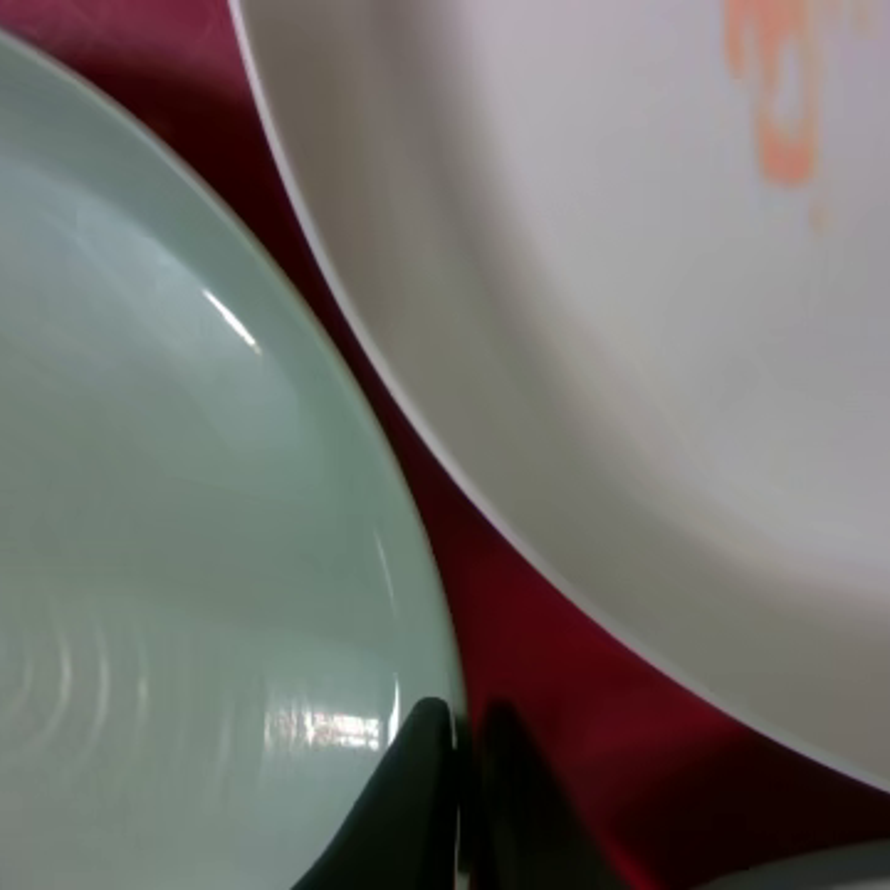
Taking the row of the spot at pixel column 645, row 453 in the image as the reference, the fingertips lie below it.
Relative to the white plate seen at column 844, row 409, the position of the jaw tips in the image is lower.
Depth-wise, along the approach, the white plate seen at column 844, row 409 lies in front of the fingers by 0.014 meters.
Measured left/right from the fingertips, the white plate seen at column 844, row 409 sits 0.044 meters to the right.
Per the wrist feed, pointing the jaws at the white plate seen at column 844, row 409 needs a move up.
